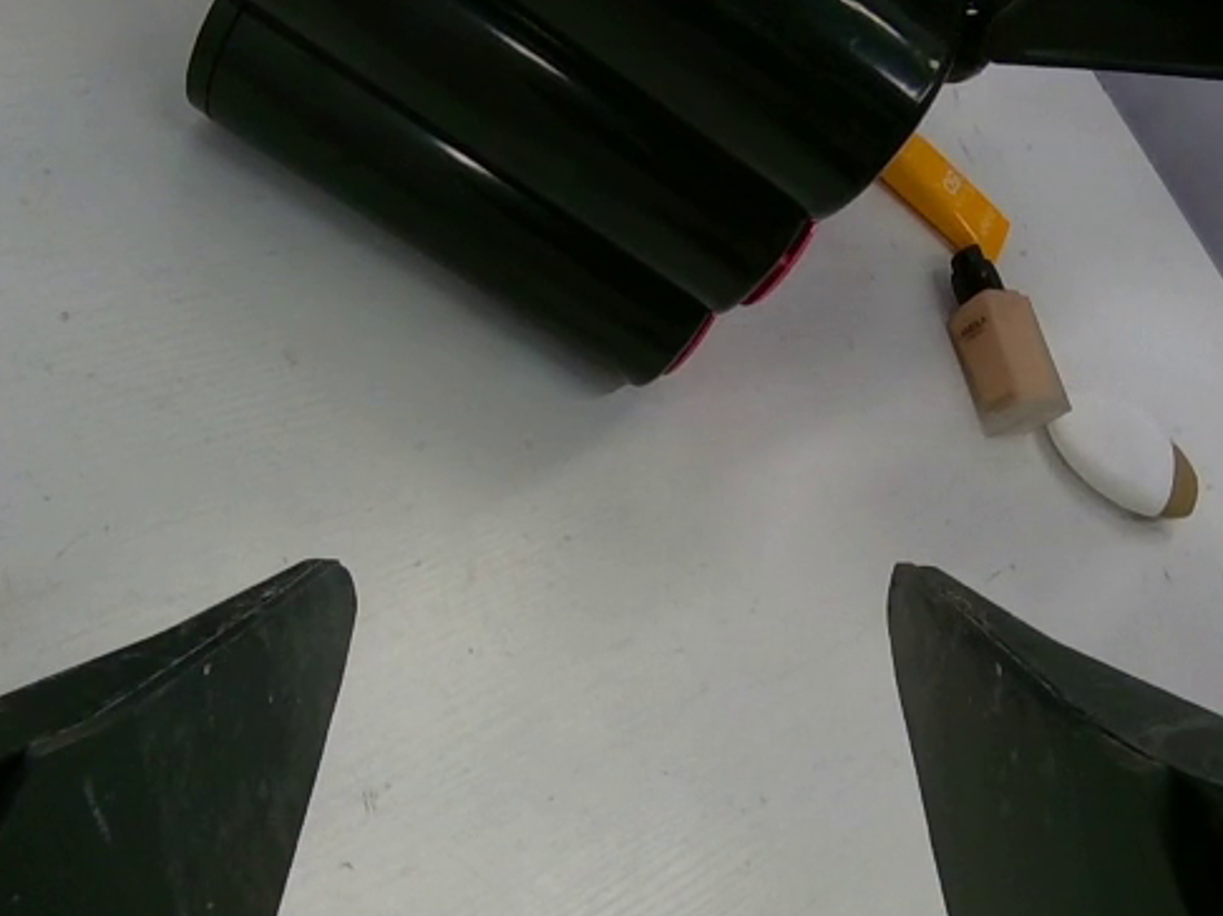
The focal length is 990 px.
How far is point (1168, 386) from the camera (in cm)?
59.2
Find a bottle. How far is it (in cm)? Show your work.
Position in the image: (997, 333)
Opposite edges: (967, 248), (1031, 428)
Apparent span = √((1031 − 967)² + (428 − 248)²) = 191 px
Real span ≈ 10.0 cm
Distance from the camera = focal length × real span / apparent span = 990 × 10.0 / 191 = 51.8 cm
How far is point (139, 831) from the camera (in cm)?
9.2
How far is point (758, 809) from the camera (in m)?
0.36
